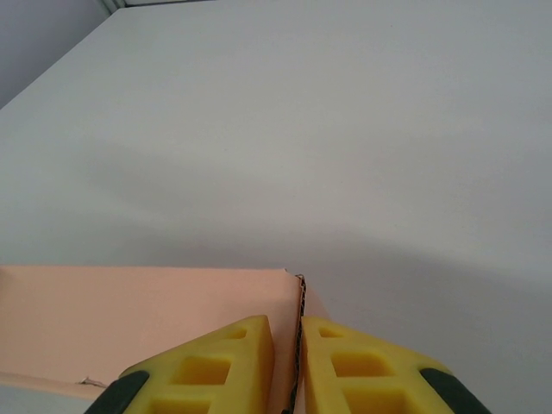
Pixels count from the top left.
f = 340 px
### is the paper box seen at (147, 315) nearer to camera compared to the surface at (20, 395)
Yes.

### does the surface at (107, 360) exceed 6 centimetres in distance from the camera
Yes.

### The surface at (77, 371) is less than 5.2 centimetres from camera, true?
No.

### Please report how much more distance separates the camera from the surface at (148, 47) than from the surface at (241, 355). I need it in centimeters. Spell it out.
Thirty-nine centimetres.

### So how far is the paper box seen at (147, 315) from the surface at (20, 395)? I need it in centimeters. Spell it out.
Seventeen centimetres.

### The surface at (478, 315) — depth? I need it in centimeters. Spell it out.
Sixteen centimetres.

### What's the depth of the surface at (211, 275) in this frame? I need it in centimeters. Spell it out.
Eleven centimetres.

